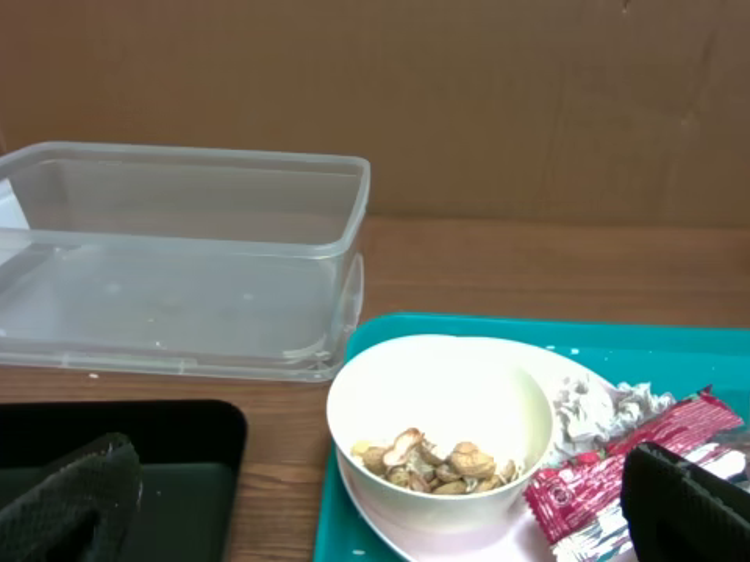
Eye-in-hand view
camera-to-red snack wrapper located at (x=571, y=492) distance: 23.1 centimetres
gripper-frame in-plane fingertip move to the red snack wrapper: 8.7 centimetres to the right; 11.6 centimetres down
